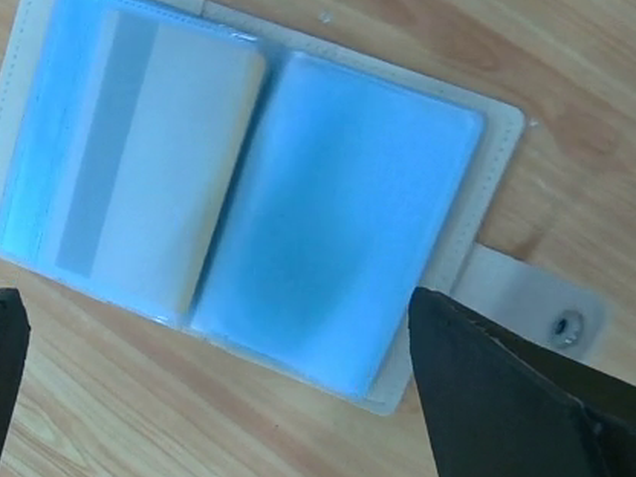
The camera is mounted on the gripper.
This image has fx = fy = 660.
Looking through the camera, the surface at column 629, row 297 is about 21.3 cm away.
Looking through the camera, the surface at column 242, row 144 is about 20.0 cm away.
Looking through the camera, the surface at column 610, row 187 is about 20.7 cm away.
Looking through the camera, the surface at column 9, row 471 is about 23.7 cm away.
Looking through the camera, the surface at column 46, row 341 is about 22.6 cm away.
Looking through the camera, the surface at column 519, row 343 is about 11.3 cm away.
